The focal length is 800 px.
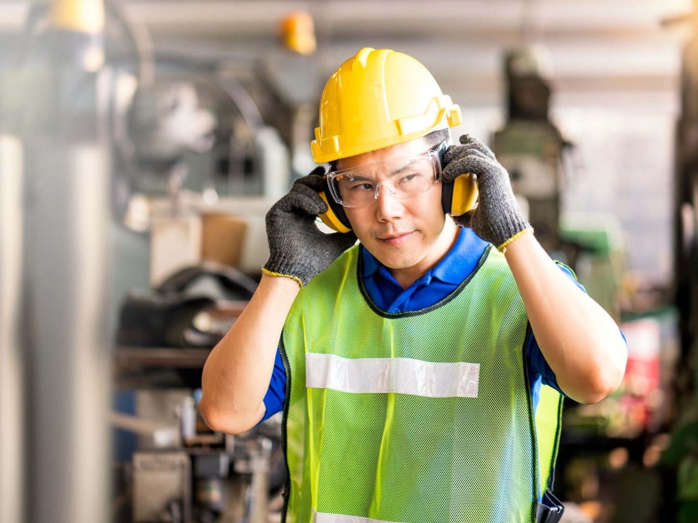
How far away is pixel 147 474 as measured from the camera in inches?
120

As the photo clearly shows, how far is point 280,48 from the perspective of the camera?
740 centimetres

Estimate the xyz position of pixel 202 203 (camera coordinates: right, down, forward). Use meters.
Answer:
(-0.78, -0.31, 4.24)

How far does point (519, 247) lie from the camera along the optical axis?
4.95ft

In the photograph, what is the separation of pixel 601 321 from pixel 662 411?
618 centimetres

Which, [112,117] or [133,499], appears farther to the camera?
[133,499]

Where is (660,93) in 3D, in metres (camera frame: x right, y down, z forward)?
(5.35, -2.88, 13.61)

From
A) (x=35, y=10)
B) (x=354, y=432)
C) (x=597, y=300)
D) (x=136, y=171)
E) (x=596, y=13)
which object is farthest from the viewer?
(x=596, y=13)

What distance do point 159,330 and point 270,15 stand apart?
302 inches

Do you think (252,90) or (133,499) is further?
(252,90)

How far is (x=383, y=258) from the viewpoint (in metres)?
1.70

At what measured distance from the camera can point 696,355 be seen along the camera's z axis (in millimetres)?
5209

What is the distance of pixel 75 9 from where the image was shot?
6.89 feet

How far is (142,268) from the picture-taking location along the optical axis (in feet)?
13.3

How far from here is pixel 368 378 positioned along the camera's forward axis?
1.71 meters

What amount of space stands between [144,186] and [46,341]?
3.18 meters

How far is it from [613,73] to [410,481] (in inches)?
493

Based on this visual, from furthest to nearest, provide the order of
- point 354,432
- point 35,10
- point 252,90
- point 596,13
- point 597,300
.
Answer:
point 596,13 → point 252,90 → point 597,300 → point 35,10 → point 354,432

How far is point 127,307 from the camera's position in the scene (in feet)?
10.8

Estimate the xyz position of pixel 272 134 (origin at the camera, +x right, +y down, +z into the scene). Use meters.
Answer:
(-0.64, -1.06, 6.66)

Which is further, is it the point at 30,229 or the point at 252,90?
the point at 252,90

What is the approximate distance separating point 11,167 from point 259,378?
631mm

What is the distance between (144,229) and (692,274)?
11.5 feet
